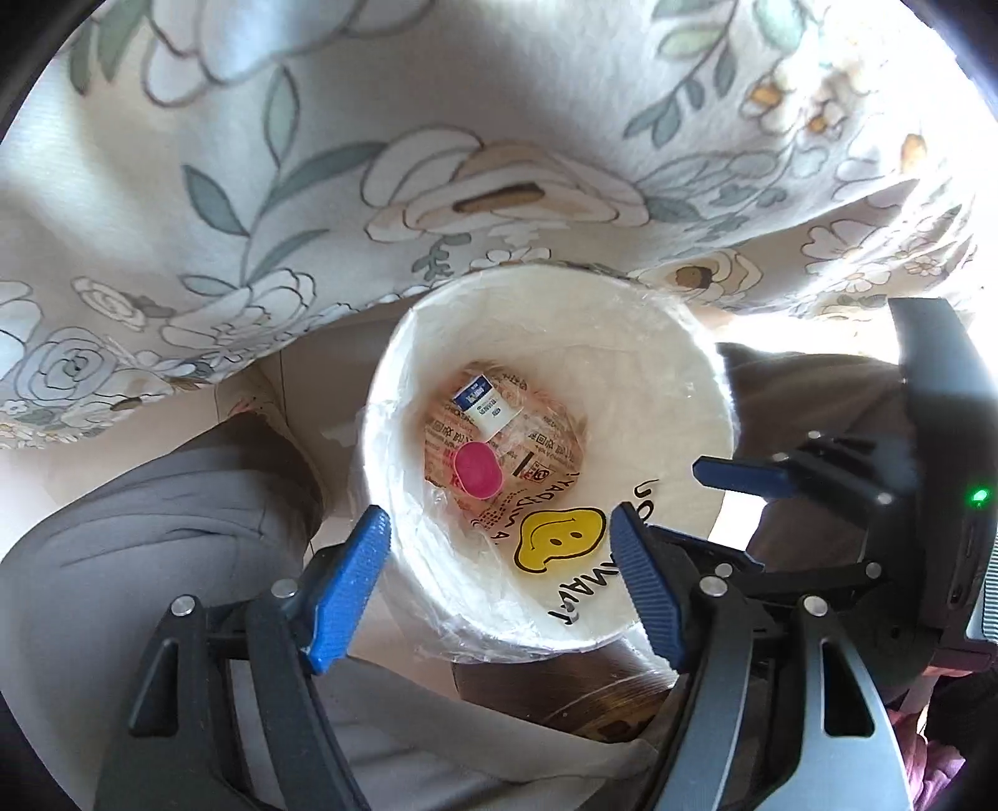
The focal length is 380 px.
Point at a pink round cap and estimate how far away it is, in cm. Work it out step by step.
Location: (476, 469)
Edges: (466, 443), (486, 499)
Size in pixels = sqrt((486 - 466)^2 + (499 - 443)^2) = 59 px
True size ≈ 7.0 cm
Distance = focal length * true size / size in pixels = 380 * 7.0 / 59 = 45.1 cm
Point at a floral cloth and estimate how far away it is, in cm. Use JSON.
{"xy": [374, 156], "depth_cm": 6.7}
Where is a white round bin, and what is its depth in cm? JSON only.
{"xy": [661, 386], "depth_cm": 28.8}
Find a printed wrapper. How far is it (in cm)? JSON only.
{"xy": [549, 450], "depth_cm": 46.2}
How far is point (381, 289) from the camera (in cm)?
17.8
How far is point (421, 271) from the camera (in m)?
0.179
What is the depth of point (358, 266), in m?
0.135
